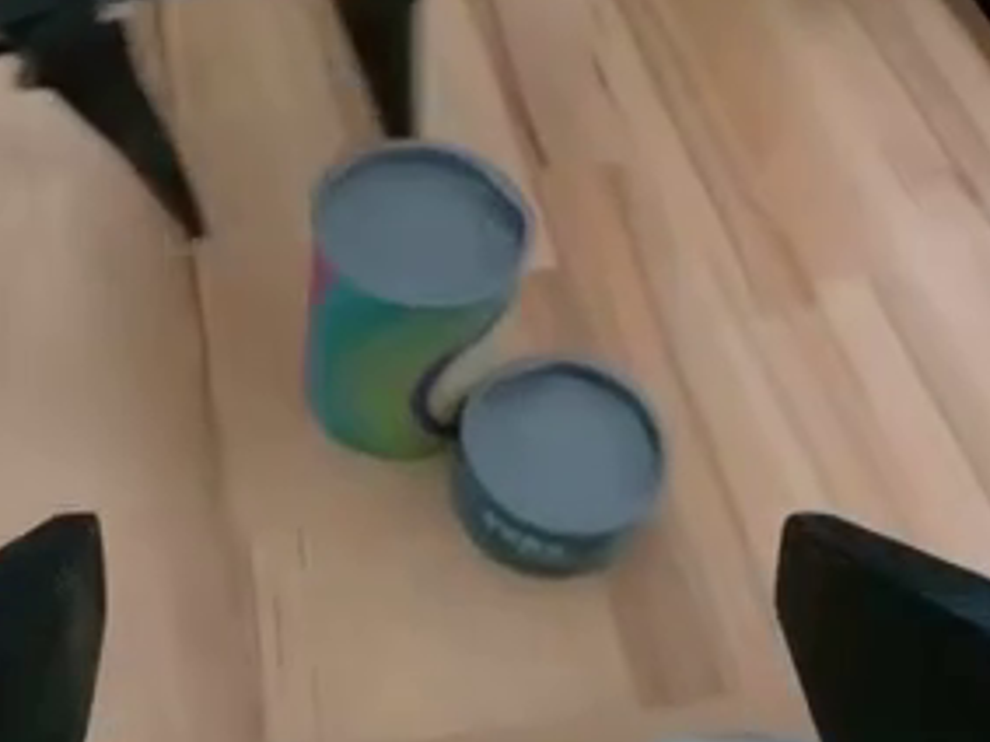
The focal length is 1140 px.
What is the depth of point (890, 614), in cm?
8.8
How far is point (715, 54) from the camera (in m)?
0.512
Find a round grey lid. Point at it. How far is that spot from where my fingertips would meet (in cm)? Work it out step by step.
Where the fingertips would meet: pixel (462, 556), depth ~ 10.9 cm
Round grey lid: pixel (557, 425), depth ~ 35.9 cm
Forward = object depth - fingertip depth = 35.9 - 10.9 = 25.0 cm
Right of the fingertips ~ 5.5 cm
Down from the fingertips ~ 0.1 cm
Distance = sqrt(forward**2 + right**2 + down**2) = sqrt(25.0**2 + 5.5**2 + 0.1**2) = 25.6 cm
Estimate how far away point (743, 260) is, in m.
0.443
